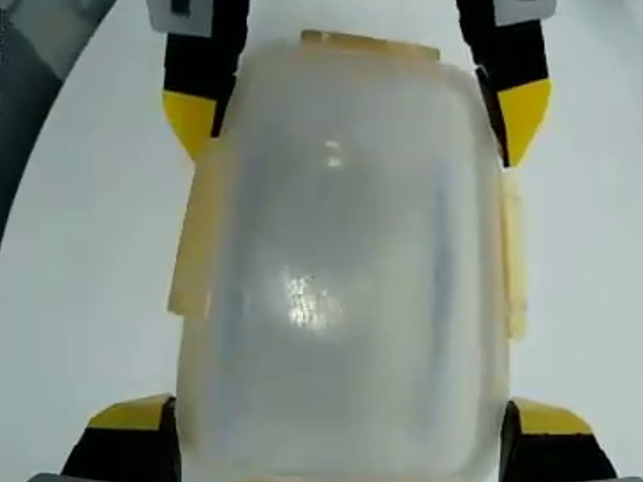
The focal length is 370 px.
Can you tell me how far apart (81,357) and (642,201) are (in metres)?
0.401

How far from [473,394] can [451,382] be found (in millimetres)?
13

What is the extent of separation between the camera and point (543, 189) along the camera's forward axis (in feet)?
0.689

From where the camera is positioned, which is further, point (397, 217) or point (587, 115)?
point (587, 115)

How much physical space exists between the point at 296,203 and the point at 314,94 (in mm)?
56

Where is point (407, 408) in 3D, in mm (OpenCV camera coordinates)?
(37, 73, 147)

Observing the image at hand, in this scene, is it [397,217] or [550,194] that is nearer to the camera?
[397,217]

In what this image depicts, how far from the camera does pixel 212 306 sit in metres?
0.154

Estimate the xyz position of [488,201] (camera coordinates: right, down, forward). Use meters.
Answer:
(0.083, -0.020, 0.172)

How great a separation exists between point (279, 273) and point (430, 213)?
7.4 cm

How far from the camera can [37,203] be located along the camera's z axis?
0.631 ft

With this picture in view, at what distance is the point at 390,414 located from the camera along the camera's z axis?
147 millimetres

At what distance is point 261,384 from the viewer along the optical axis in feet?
0.483

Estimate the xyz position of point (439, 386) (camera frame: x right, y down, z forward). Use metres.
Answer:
(0.052, 0.064, 0.150)

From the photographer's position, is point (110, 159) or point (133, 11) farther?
point (133, 11)

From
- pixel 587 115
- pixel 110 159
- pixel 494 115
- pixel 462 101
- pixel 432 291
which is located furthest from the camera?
pixel 587 115

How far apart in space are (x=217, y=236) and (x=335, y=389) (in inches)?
3.24

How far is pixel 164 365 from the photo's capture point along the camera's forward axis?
0.170 meters

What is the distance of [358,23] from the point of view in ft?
0.797

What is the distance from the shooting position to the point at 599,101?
0.799ft

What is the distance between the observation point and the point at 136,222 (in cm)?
19.1

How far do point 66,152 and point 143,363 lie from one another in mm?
150

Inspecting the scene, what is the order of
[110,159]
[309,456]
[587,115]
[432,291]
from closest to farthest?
1. [309,456]
2. [432,291]
3. [110,159]
4. [587,115]
